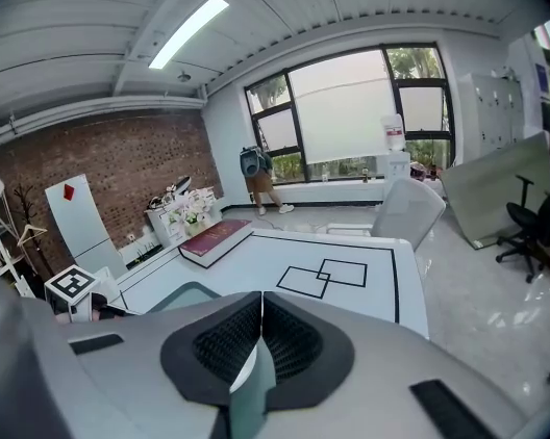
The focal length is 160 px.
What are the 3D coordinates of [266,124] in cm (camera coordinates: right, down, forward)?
(-16.5, -196.4, 292.2)

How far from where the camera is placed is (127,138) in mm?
1846

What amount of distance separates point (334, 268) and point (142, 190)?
10.253 ft

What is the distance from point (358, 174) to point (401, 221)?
2.38 meters

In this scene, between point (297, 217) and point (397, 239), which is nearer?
point (397, 239)

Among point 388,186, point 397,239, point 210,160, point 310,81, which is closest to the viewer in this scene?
point 397,239

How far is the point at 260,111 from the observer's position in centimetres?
280.7

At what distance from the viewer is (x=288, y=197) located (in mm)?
3095

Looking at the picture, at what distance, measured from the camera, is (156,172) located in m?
2.39

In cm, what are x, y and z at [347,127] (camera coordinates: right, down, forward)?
(123.2, -154.1, 229.6)

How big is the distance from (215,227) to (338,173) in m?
2.71

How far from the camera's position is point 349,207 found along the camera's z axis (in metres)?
2.61

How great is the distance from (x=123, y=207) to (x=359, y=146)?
4.07 meters

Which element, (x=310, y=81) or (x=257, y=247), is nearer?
(x=257, y=247)

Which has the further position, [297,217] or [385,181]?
[297,217]

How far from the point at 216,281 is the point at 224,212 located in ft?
11.59

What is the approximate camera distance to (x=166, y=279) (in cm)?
38.6

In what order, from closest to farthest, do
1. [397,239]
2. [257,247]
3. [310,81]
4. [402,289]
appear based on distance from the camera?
[402,289] < [397,239] < [257,247] < [310,81]

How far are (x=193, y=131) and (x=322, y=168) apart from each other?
2.91 meters

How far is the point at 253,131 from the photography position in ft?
9.93

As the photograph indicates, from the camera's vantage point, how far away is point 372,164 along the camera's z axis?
2.38 m

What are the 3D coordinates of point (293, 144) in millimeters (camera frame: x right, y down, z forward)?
(364, -1464, 2856)

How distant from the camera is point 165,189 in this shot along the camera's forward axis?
2558 millimetres
